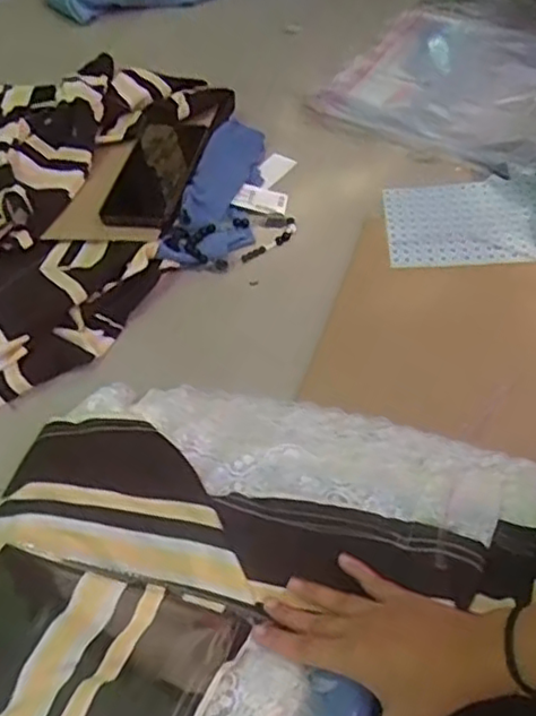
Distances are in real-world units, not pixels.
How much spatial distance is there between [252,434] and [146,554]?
0.122m

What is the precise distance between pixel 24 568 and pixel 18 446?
0.464 ft

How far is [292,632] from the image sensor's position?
47.1 centimetres

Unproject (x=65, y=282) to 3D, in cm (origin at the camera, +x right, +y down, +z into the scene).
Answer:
(-18.5, -7.0, 66.6)

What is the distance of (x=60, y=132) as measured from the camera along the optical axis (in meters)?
0.773

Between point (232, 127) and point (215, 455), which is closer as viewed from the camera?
point (215, 455)

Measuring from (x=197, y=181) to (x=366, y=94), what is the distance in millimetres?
248

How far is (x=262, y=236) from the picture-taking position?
72.2 cm

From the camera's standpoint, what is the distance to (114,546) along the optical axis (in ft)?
1.702

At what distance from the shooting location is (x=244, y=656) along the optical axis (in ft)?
1.507

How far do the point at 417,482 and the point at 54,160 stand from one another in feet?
1.688

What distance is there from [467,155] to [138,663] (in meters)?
0.601

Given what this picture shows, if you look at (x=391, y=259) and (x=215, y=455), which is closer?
(x=215, y=455)

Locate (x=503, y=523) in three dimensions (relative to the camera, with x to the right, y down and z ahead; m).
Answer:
(0.167, 0.117, 0.495)

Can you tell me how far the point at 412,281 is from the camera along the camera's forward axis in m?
0.669

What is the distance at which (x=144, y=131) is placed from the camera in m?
0.790

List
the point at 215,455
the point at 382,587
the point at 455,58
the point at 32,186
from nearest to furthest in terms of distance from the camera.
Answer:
the point at 382,587, the point at 215,455, the point at 32,186, the point at 455,58

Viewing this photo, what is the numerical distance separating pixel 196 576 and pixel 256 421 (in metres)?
0.134

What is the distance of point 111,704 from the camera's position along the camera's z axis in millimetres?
441

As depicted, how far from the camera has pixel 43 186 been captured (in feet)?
2.499

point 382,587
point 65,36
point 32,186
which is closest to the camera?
point 382,587

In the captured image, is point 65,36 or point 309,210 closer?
point 309,210

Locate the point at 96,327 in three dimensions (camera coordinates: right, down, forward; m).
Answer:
(-0.154, -0.028, 0.656)
